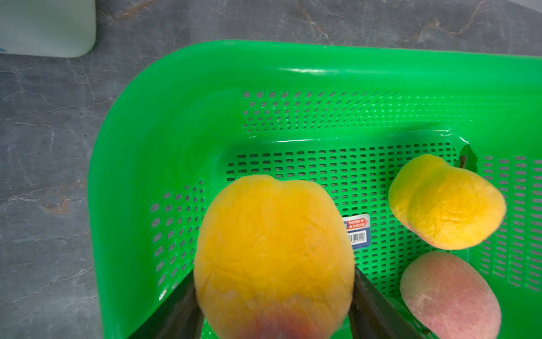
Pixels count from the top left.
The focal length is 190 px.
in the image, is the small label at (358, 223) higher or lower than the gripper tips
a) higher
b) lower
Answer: a
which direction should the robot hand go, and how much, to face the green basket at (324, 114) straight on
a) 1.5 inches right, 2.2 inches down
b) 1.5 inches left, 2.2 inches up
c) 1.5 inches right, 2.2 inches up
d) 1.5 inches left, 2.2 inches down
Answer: c
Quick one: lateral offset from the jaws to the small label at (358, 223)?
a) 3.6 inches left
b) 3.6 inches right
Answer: b
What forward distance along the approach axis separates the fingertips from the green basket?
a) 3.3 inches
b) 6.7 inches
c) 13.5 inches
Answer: a
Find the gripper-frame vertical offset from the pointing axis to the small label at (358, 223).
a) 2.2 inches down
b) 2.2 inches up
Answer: a
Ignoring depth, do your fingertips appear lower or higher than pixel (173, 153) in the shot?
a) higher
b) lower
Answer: b
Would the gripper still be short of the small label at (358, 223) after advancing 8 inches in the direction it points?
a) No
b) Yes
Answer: a
